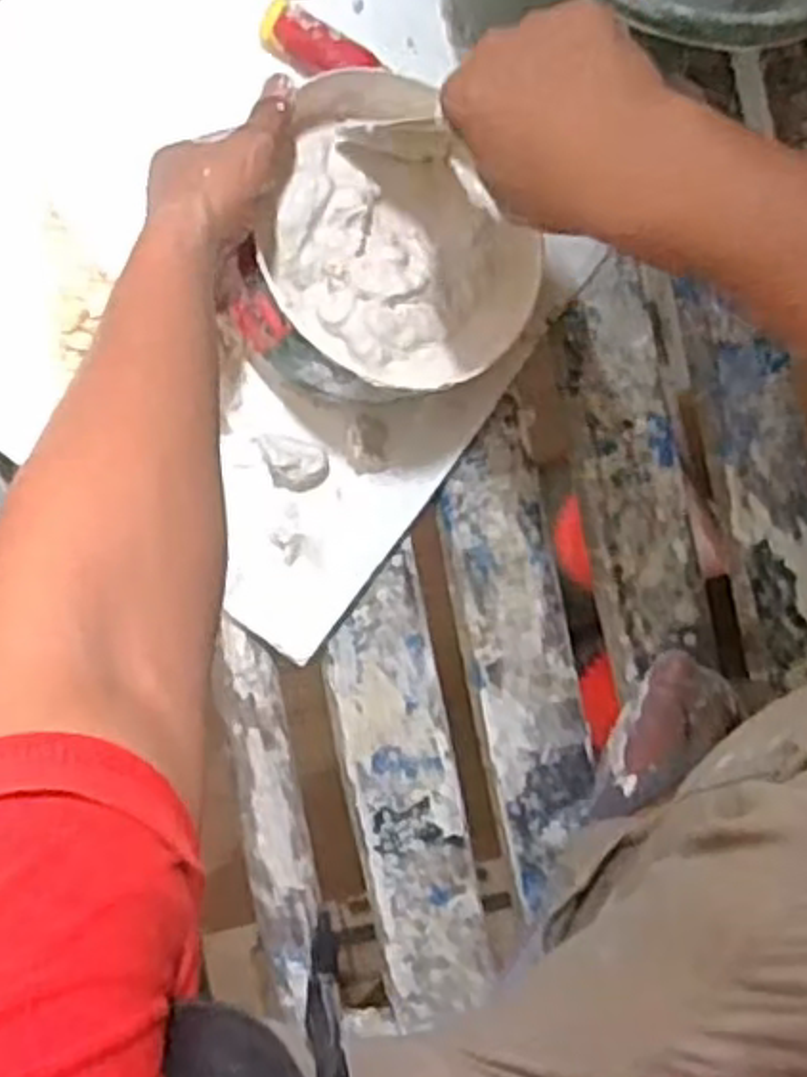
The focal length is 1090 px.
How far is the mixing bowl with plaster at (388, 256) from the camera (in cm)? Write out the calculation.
Edge pixels: (384, 69), (384, 403)
Actual size ≈ 19.1 cm
Size in pixels = 403 - 69 = 334 px
Distance from the camera = focal length * actual size / size in pixels = 1090 * 19.1 / 334 = 62.3 cm
